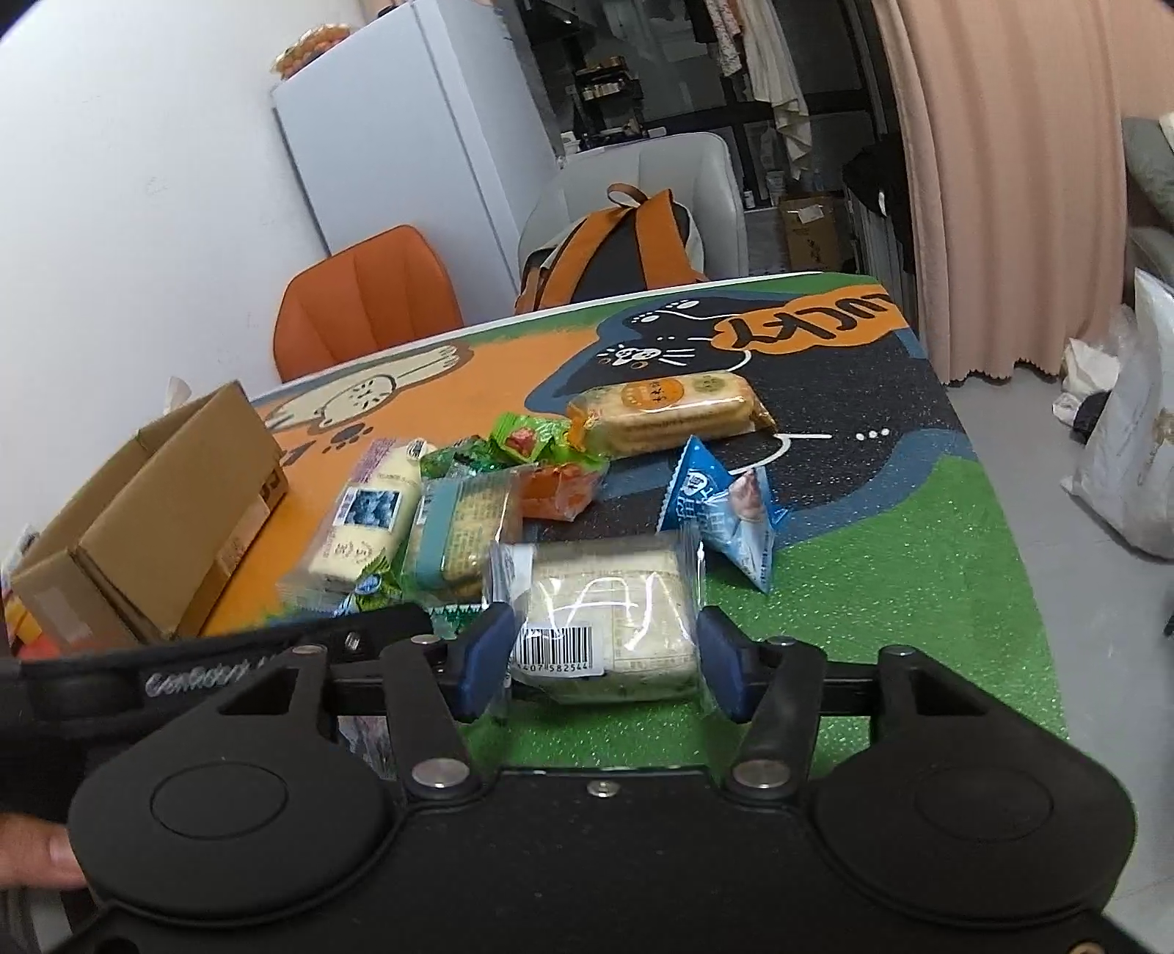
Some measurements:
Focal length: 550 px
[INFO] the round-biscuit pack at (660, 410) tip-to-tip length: 9.4 cm
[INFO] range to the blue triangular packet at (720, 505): 19.1 cm
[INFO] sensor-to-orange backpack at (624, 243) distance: 80.1 cm
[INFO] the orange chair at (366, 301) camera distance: 117.2 cm
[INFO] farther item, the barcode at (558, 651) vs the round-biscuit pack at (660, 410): the round-biscuit pack
